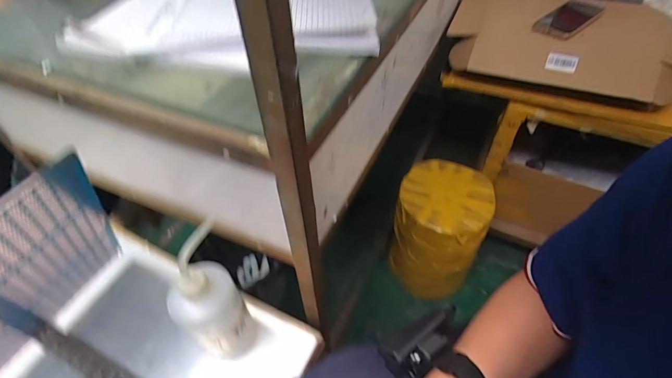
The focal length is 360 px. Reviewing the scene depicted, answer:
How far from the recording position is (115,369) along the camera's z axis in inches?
18.20

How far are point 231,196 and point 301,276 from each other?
142 mm

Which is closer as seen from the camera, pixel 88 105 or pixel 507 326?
pixel 507 326

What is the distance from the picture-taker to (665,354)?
0.21 metres

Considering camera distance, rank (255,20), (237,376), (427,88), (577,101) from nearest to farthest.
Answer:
(255,20), (237,376), (577,101), (427,88)

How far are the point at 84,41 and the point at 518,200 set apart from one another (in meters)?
0.96

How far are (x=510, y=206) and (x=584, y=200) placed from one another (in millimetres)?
167

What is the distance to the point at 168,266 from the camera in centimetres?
57.5

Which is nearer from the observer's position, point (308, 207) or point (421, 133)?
point (308, 207)

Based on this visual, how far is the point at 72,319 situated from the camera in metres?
0.52

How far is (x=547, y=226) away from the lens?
38.82 inches

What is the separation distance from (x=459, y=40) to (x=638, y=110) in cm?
36.2

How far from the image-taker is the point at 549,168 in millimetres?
1070

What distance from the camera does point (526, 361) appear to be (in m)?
0.33

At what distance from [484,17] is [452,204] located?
0.45 meters

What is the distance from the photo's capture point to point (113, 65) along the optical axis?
1.379 ft

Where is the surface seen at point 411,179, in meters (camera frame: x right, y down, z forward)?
(0.189, -0.024, 0.896)

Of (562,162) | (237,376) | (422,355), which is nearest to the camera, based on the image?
(422,355)

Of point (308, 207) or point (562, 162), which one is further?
point (562, 162)

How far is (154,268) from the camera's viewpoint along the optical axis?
22.39 inches

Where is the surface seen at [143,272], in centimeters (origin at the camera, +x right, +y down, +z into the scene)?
(-30.1, 13.1, 56.3)

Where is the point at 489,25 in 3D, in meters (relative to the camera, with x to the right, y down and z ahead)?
(0.368, -0.393, 0.863)

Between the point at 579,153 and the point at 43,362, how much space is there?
50.00 inches
